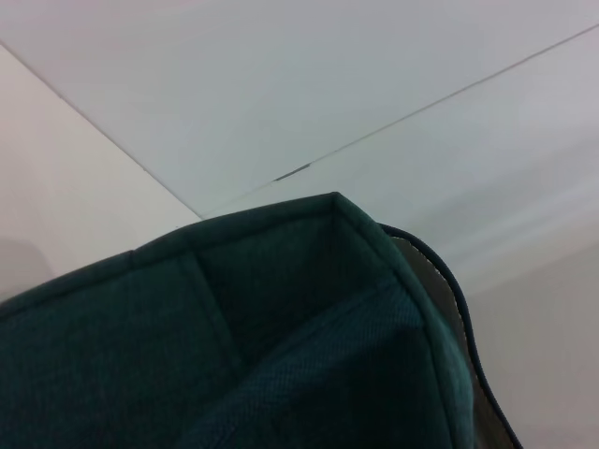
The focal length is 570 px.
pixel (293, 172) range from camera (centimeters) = 66.1
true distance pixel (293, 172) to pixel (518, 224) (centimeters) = 69.2
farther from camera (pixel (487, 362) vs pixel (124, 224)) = pixel (487, 362)
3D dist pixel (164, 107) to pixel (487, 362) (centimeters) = 140.7
